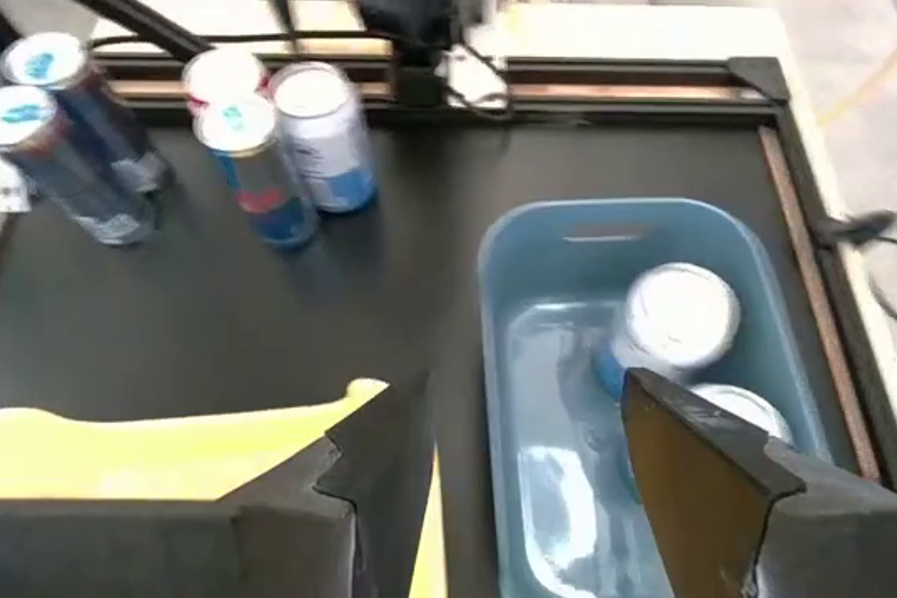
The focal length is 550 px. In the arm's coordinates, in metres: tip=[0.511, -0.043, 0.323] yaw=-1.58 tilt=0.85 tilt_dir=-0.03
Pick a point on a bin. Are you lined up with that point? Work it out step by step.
Bin: at (602, 264)
Going straight down, the gripper lands at: (477, 534)
Offset right in the image ≈ 0.095 m
Offset up in the image ≈ 0.192 m
Image right, in the arm's axes = (cos(yaw), sin(yaw)) = (cos(-1.58), sin(-1.58)) = (-0.009, -1.000)
Image up, in the arm's axes = (-sin(yaw), cos(yaw)) = (1.000, -0.009)
Move = offset right × image right + offset up × image up = 0.095 × (-0.009, -1.000) + 0.192 × (1.000, -0.009) = (0.191, -0.097) m
New position = tip + move = (0.511, -0.043) + (0.191, -0.097) = (0.702, -0.140) m
Length of the move = √(0.191² + (-0.097)²) = 0.214 m
Lined up (within 0.02 m)? 0.214 ≥ 0.02, so no
